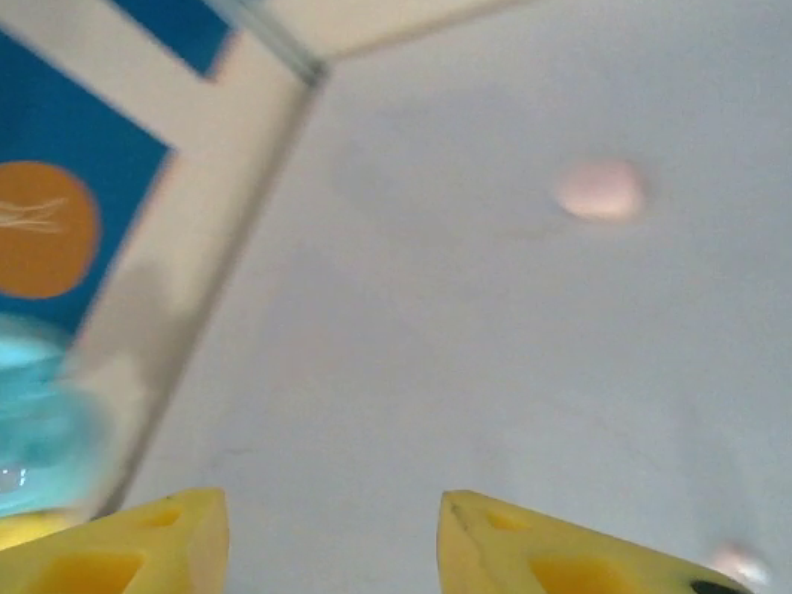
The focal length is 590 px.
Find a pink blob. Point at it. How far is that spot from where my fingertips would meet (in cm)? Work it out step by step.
Where the fingertips would meet: at (333, 517), depth ≈ 9.4 cm
Pink blob: at (600, 186), depth ≈ 43.3 cm
Ahead = object depth − fingertip depth = 43.3 − 9.4 = 33.9 cm
Right of the fingertips ≈ 20.4 cm
Down from the fingertips ≈ -12.4 cm
Distance = √(ahead² + right² + down²) = √(33.9² + 20.4² + (-12.4)²) = 41.5 cm
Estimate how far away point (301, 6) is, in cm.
81.2
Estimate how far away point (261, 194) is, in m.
0.89
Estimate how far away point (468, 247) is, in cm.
52.7
